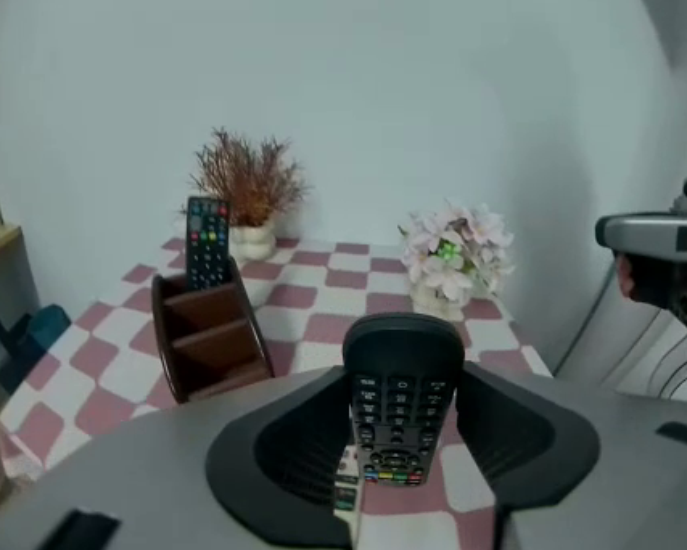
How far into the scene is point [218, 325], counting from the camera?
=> 29.6 cm
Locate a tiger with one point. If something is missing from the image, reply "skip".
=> skip
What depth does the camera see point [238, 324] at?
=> 26.9 cm
